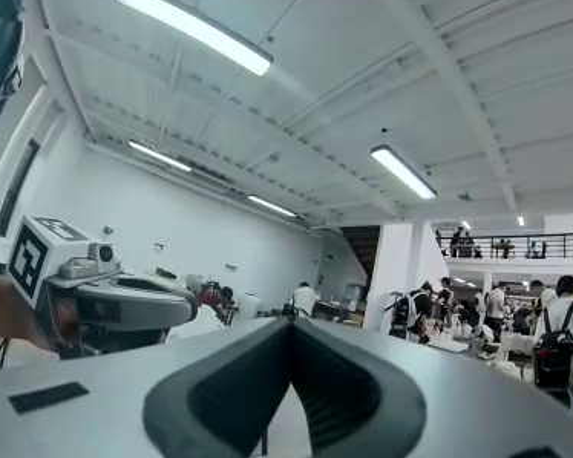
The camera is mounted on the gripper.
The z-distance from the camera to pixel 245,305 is 5.26 meters.
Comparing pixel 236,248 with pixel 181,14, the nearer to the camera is pixel 181,14.
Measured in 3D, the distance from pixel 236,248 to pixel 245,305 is 1.47 meters.
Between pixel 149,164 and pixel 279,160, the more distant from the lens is pixel 149,164.
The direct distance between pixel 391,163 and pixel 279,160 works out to 1.75 meters.
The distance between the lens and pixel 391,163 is 2.06 meters.
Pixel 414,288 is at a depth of 3.30 meters.
